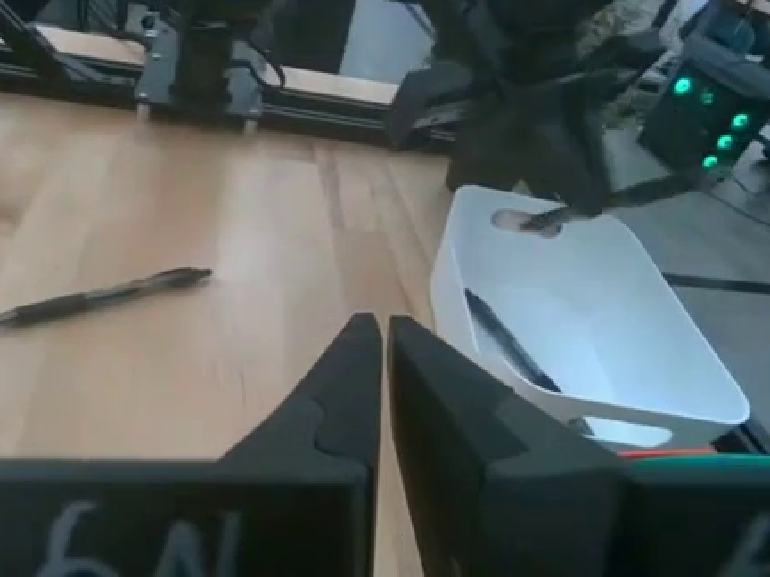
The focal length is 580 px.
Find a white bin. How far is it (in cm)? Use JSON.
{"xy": [576, 291], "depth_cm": 45.4}
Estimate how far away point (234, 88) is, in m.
0.598
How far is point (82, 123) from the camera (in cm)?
53.1
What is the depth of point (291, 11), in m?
2.274
